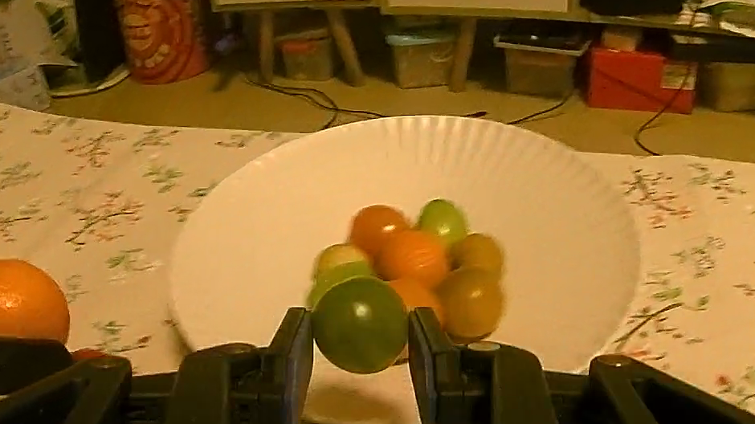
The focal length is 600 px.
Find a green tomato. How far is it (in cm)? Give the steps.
Location: (361, 317)
Edges: (359, 278), (359, 373)
Size in the image = 373 − 278 = 95 px
Real size ≈ 2.5 cm
Depth = focal length × real size / size in the image = 600 × 2.5 / 95 = 15.8 cm
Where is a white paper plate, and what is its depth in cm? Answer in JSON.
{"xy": [245, 252], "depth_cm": 28.5}
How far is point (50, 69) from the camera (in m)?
1.460
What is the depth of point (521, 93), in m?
1.217
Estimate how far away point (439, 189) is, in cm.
32.4
